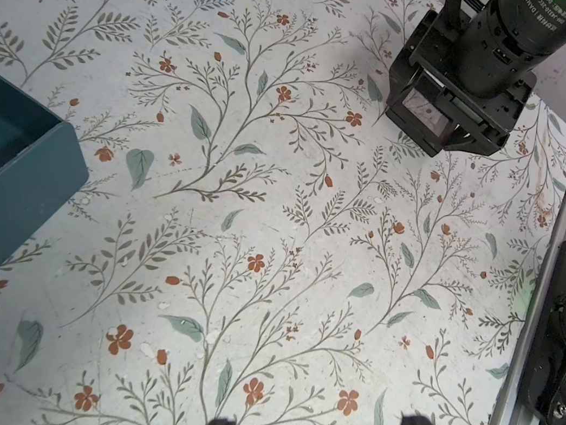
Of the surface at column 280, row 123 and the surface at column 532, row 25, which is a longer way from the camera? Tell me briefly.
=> That would be the surface at column 280, row 123.
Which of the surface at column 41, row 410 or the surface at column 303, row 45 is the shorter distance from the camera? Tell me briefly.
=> I'd say the surface at column 41, row 410.
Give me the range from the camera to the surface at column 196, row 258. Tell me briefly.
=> I'd estimate 28.5 centimetres.
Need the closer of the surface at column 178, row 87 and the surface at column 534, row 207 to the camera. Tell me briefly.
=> Looks like the surface at column 178, row 87.
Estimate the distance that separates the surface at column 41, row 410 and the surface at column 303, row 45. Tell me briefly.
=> It comes to 36.3 centimetres.
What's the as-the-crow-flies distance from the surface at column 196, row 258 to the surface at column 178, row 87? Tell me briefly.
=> Somewhere around 14.6 centimetres.
